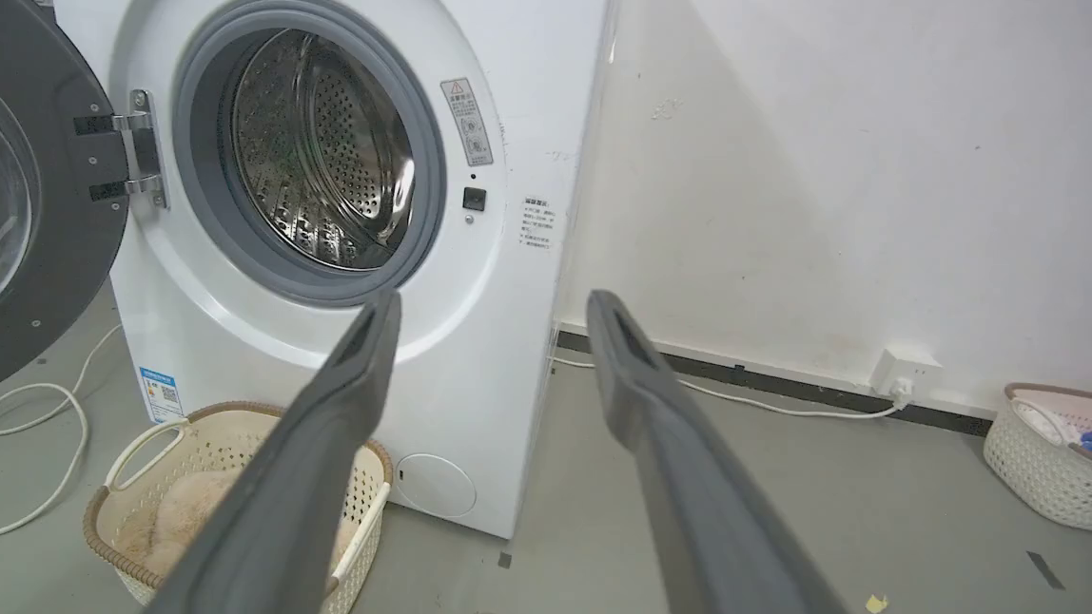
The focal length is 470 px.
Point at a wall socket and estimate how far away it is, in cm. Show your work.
Position in the image: (907, 364)
Endpoints: (876, 366), (938, 381)
Size in pixels = √((938 − 876)² + (381 − 366)²) = 64 px
True size ≈ 11.3 cm
Depth = focal length × true size ÷ size in pixels = 470 × 11.3 ÷ 64 = 83.0 cm
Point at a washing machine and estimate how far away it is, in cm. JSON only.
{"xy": [290, 124], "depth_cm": 70.6}
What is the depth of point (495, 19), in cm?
37.8
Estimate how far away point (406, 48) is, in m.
0.42
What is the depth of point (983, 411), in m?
0.88
